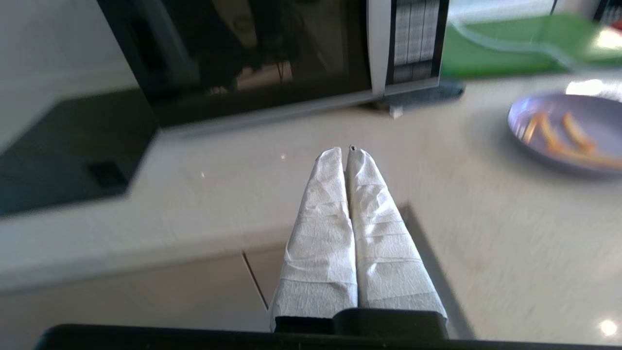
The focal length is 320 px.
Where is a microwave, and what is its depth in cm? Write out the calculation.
Position in the image: (258, 60)
Endpoints: (129, 63), (440, 63)
Size in the image = 440 − 129 = 311 px
Actual size ≈ 48.8 cm
Distance from the camera = focal length × actual size ÷ size in the image = 320 × 48.8 ÷ 311 = 50.2 cm
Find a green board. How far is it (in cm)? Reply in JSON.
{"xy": [590, 42], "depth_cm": 63.7}
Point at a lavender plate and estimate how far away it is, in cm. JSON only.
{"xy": [596, 112], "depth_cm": 45.3}
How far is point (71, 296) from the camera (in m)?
0.39
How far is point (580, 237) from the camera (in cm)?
31.9
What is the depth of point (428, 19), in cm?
47.2
